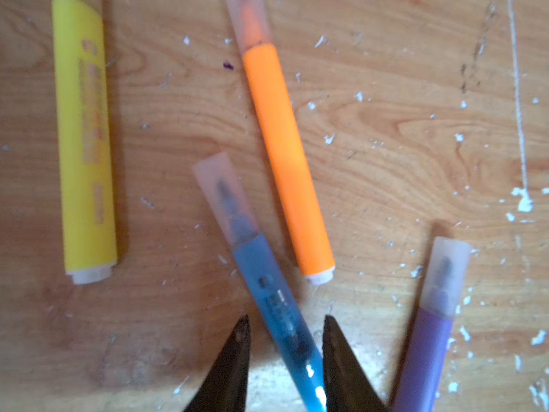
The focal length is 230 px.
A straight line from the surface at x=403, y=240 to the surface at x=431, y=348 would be 4.9 centimetres long.
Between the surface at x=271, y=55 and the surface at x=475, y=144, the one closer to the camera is the surface at x=271, y=55.
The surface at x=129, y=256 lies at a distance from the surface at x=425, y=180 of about 15.1 centimetres.
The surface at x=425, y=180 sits 12.5 centimetres from the camera.
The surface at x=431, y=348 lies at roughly 11.1 centimetres from the camera.
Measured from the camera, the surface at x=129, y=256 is 10.1 centimetres away.
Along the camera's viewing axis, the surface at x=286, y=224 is 11.2 centimetres out.
